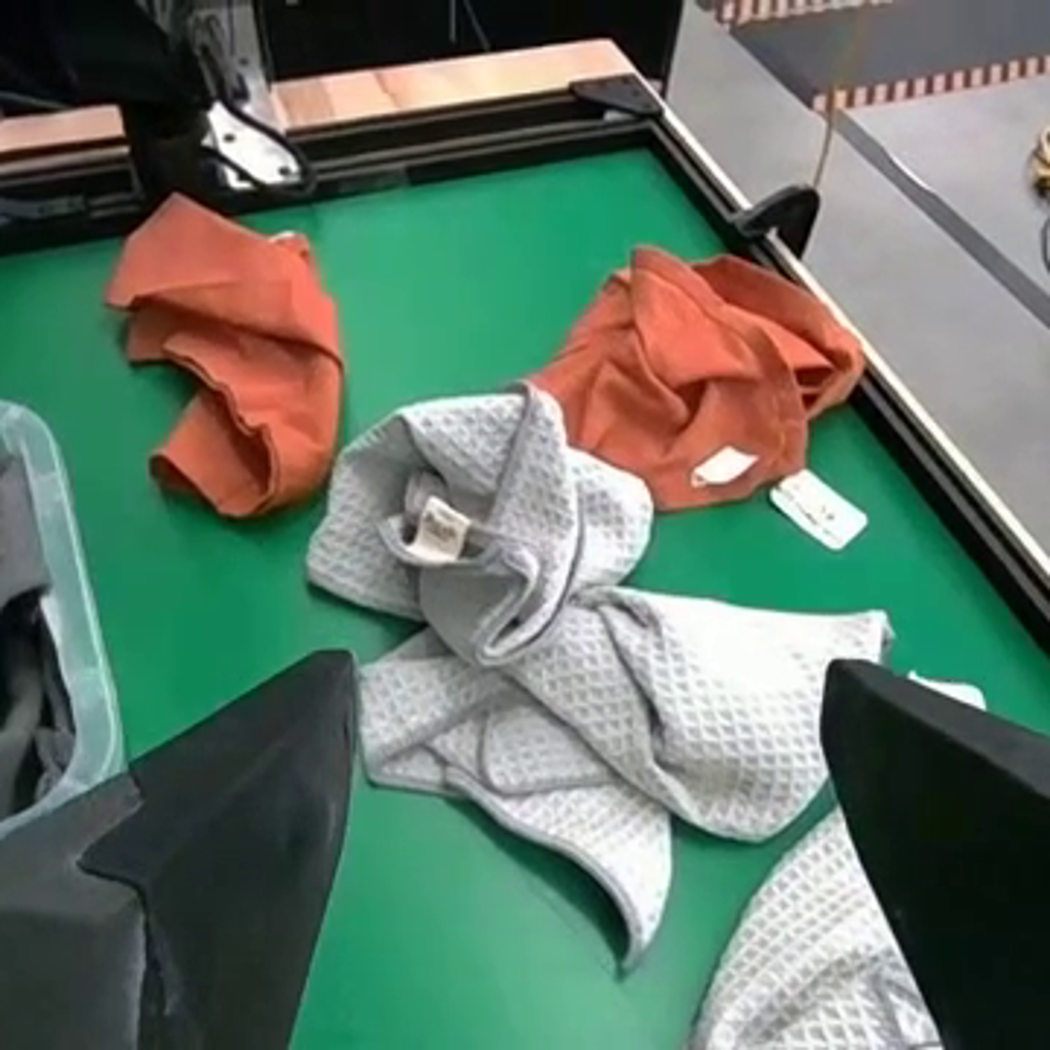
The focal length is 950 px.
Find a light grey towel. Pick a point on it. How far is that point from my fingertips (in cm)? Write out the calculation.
Where the fingertips would meet: pixel (600, 692), depth: about 10.9 cm
Light grey towel: pixel (596, 704), depth: about 42.9 cm
Ahead = object depth - fingertip depth = 42.9 - 10.9 = 32.0 cm
Right of the fingertips: about 2.9 cm
Down from the fingertips: about 6.0 cm
Distance = sqrt(ahead^2 + right^2 + down^2) = sqrt(32.0^2 + 2.9^2 + 6.0^2) = 32.7 cm
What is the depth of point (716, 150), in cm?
239.6
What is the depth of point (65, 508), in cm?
34.7
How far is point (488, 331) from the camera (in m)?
0.635
